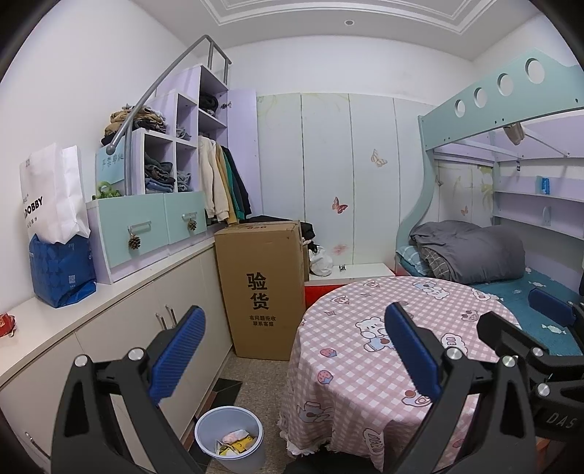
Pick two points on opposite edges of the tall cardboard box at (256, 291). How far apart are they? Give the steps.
True span ≈ 46.1 cm
Edges: (222, 293), (304, 289)
Span in the image = √((304 − 222)² + (293 − 289)²) = 82 px
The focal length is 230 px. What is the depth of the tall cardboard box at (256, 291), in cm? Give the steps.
Depth = focal length × true span ÷ span in the image = 230 × 46.1 ÷ 82 = 129.3 cm
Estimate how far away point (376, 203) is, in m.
1.719
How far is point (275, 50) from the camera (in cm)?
149.0
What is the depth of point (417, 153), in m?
1.584
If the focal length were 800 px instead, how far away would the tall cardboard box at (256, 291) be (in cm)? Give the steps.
Depth = focal length × true span ÷ span in the image = 800 × 46.1 ÷ 82 = 449.8 cm
